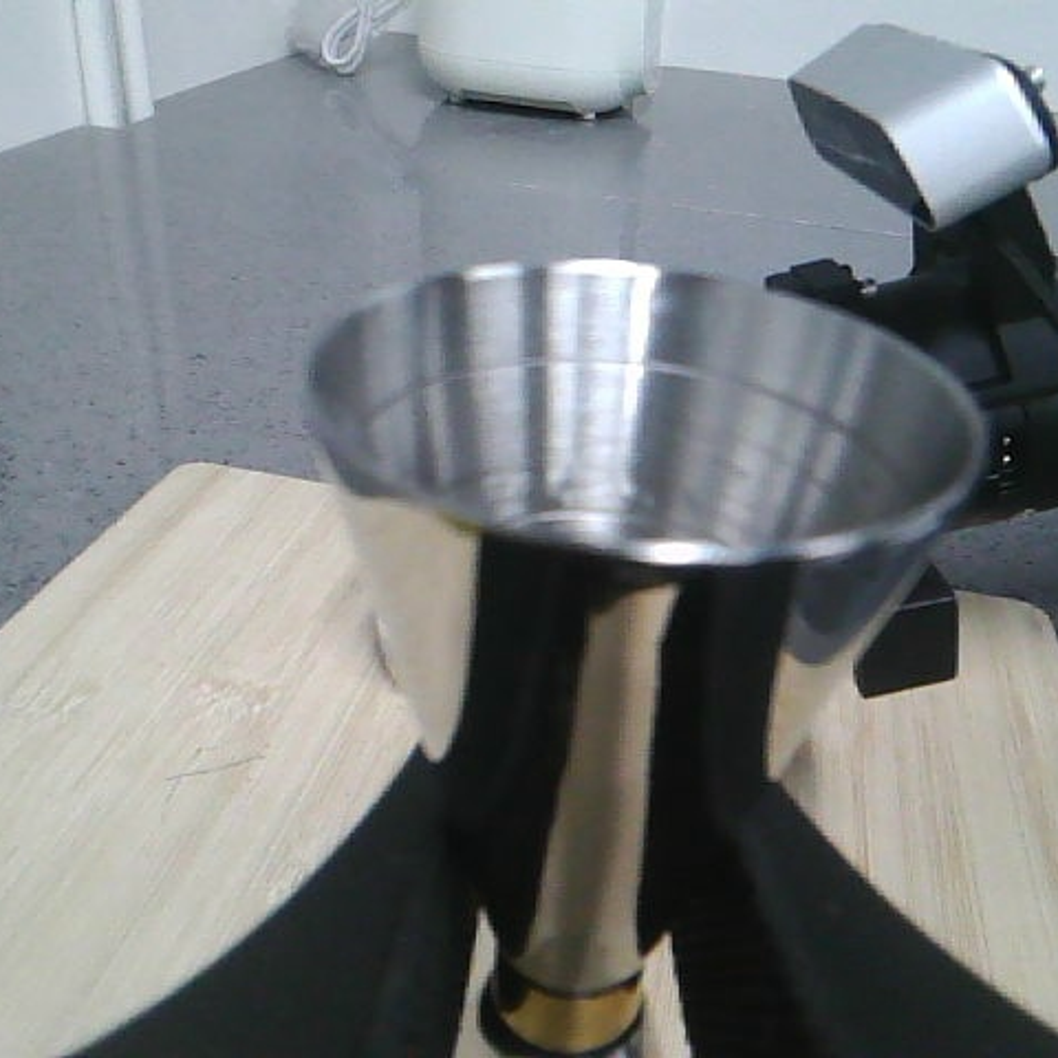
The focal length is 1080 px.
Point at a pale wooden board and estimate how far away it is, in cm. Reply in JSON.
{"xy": [131, 772], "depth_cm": 24.4}
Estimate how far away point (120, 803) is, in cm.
23.6
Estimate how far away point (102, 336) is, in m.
0.48
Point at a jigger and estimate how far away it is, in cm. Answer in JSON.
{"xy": [651, 494], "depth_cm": 9.9}
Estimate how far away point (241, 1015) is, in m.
0.06
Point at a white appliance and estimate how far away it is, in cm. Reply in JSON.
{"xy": [580, 56], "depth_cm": 90.9}
